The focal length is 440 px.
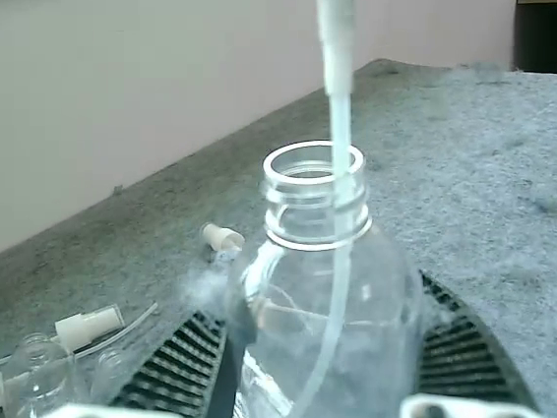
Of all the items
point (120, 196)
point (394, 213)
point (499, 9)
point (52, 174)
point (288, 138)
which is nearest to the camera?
point (394, 213)

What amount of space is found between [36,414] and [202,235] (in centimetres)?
18.0

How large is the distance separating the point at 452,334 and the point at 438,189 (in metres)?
0.31

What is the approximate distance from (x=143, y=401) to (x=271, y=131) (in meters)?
0.50

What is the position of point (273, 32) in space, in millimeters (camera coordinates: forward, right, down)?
(589, -7, -231)

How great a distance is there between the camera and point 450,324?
3.81 inches

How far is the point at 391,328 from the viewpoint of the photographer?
99 millimetres

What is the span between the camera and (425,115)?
51.7 cm

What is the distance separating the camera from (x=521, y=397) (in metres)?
0.08

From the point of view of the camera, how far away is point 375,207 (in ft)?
1.24

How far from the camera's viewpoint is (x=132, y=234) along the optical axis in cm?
41.6

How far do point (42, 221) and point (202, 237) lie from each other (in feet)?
0.60

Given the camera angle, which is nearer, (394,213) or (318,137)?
(394,213)

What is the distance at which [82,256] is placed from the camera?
40.1cm

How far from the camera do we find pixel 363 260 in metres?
0.10

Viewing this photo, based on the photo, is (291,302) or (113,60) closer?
(291,302)

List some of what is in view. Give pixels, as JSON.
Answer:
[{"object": "clear glass bottle", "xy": [316, 279]}]

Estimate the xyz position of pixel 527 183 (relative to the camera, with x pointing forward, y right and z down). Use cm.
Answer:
(36.5, 20.5, -2.1)
